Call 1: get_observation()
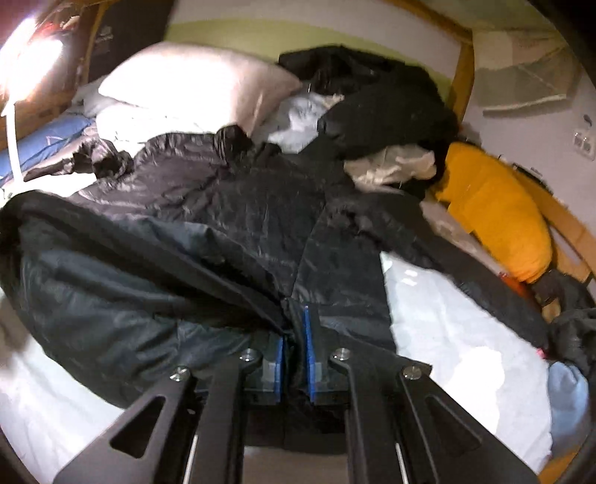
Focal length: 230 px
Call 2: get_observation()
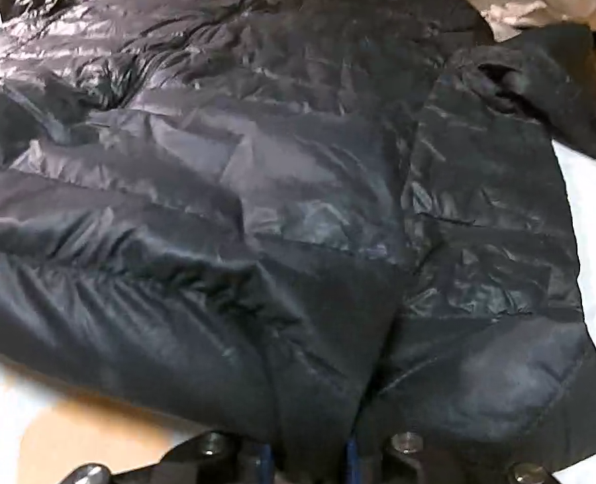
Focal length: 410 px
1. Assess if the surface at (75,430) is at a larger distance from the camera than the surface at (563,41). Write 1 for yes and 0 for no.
0
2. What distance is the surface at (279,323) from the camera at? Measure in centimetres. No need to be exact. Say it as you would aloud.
twelve centimetres
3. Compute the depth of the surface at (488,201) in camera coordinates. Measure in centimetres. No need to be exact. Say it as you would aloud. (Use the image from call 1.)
forty-six centimetres
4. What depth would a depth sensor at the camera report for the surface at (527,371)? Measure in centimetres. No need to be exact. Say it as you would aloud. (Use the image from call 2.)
thirteen centimetres
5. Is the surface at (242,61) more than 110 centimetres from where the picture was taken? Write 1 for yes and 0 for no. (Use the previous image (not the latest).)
0
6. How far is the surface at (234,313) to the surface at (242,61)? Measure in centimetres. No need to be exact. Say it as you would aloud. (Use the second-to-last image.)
seventy-nine centimetres
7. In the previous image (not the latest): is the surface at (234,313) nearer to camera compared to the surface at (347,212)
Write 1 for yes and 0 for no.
1
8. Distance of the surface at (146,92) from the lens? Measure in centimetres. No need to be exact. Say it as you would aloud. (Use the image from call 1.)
fifty-three centimetres
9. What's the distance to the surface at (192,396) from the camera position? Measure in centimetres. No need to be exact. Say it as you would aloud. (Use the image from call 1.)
six centimetres
